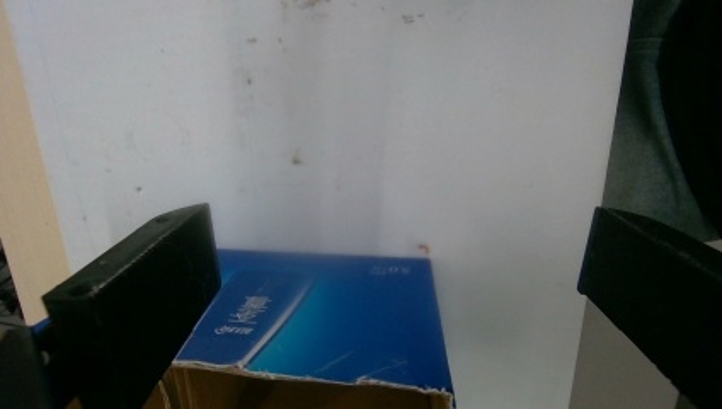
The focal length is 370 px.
| viewer distance to the surface at (383,38) | 0.29 meters. |
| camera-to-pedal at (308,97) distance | Not in the image. |
| the surface at (404,166) camera depth | 0.31 meters. |
